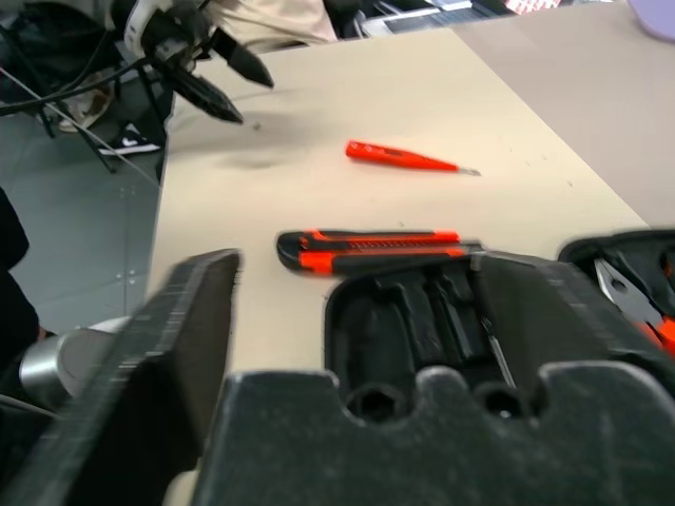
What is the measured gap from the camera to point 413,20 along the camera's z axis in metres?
0.98

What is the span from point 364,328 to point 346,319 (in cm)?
1.2

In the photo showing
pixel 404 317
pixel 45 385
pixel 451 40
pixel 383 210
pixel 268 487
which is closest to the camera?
pixel 268 487

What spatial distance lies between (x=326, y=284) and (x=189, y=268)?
0.732 ft

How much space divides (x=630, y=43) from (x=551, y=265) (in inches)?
23.17

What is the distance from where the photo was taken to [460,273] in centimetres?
27.2

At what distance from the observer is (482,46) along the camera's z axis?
1.776 feet

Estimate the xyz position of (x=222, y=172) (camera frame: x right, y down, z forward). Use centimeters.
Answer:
(-10.4, -7.4, 39.8)

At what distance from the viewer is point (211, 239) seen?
338 millimetres

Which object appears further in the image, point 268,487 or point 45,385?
point 45,385

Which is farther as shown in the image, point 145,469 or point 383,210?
point 383,210

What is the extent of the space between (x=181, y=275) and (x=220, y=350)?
18 mm

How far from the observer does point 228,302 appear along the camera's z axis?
0.304ft

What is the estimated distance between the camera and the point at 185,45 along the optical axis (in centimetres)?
36.3

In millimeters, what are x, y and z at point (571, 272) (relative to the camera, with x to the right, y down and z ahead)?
(43, 4, 74)

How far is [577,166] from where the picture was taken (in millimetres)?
358

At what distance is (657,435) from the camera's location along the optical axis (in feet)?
0.15

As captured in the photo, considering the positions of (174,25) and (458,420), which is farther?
(174,25)

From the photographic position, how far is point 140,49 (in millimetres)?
368

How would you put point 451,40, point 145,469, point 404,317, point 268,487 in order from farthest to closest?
point 451,40 → point 404,317 → point 145,469 → point 268,487

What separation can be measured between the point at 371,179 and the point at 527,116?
0.18m

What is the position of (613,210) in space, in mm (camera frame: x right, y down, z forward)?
(216, -31, 317)

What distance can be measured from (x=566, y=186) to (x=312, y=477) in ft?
1.19
